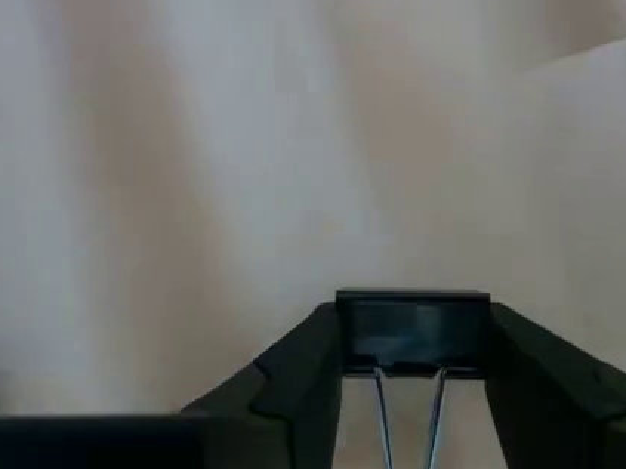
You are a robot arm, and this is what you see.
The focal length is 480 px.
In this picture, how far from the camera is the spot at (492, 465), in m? approximately 0.109 m
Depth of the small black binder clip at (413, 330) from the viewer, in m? approximately 0.101 m
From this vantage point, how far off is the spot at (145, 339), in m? approximately 0.129 m
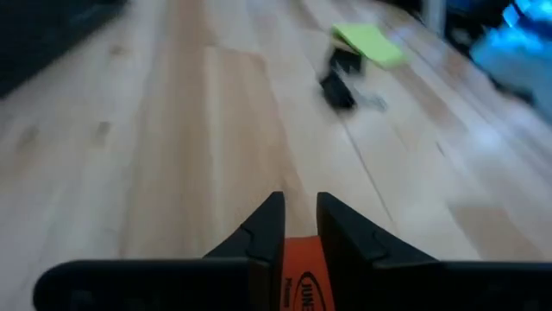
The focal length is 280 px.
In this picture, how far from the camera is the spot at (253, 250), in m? approximately 0.063 m
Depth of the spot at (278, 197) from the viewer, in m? approximately 0.100 m
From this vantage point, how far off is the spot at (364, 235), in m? approximately 0.070 m
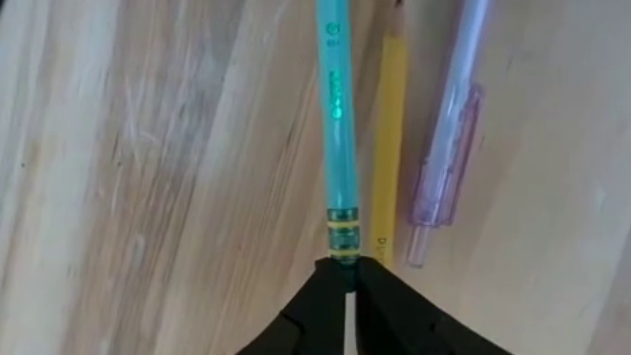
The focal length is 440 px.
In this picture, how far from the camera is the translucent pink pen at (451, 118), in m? approximately 0.128 m
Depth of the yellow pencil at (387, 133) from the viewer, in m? approximately 0.129 m
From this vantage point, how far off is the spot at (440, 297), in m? approximately 0.135 m
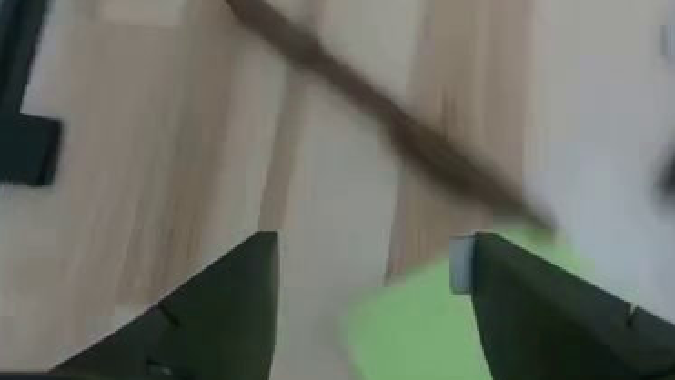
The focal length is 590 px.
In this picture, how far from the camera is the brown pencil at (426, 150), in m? approximately 0.195 m
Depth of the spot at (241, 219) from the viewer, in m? approximately 0.200 m
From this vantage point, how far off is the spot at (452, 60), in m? approximately 0.202 m
